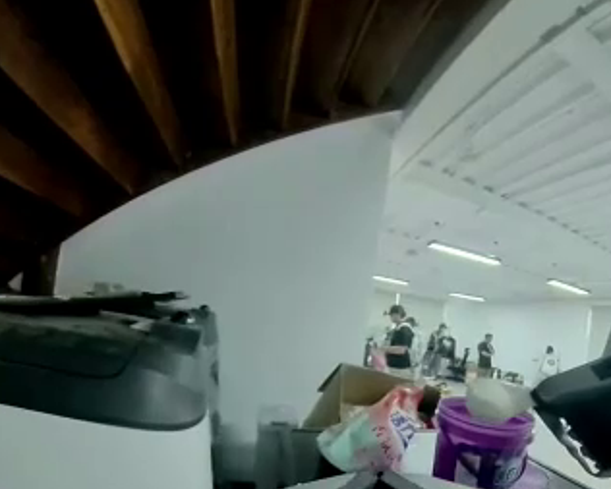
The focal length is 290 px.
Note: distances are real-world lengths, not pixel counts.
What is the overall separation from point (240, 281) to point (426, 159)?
189.7 centimetres

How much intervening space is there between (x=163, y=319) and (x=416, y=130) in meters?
1.846

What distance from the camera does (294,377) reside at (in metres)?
1.536

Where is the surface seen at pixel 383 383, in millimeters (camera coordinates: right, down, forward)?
(335, 612, 1161)

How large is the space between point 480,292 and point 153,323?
18.303 ft

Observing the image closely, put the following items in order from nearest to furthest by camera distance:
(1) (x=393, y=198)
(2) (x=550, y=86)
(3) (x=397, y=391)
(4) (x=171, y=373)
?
(4) (x=171, y=373), (3) (x=397, y=391), (2) (x=550, y=86), (1) (x=393, y=198)

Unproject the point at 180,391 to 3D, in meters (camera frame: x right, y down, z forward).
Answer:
(-0.174, 0.183, 0.353)

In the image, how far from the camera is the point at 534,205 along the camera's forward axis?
2.577m

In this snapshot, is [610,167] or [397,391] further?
[610,167]

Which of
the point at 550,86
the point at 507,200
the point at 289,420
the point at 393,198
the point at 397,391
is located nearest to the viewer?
the point at 397,391

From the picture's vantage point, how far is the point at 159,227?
1.555 metres

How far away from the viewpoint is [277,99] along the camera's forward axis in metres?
1.426

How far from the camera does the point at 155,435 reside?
0.290 metres

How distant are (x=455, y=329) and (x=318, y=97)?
4860 mm

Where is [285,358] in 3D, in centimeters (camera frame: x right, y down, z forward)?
(-12.9, 61.8, 154.6)

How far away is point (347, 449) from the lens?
40.4 cm

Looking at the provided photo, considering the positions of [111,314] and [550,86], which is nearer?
[111,314]

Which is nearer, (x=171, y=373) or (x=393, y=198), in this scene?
(x=171, y=373)

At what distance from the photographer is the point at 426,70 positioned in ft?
5.075

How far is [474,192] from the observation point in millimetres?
2609

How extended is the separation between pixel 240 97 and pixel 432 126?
111.4cm

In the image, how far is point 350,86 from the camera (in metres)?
1.636

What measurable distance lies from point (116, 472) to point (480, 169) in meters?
2.883
